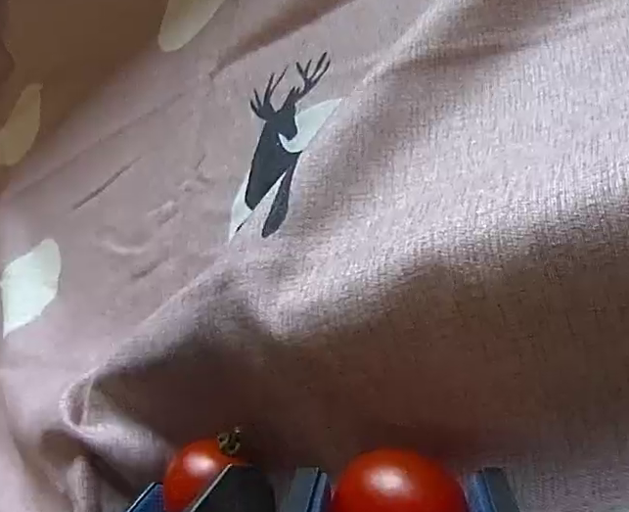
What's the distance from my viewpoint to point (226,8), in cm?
around 27.7 centimetres
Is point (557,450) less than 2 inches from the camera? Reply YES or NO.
NO
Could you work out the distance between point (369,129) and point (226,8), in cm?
around 17.1 centimetres
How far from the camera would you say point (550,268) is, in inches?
around 3.8 inches
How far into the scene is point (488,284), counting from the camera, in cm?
around 10.3 centimetres
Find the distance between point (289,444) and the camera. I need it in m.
around 0.144 metres
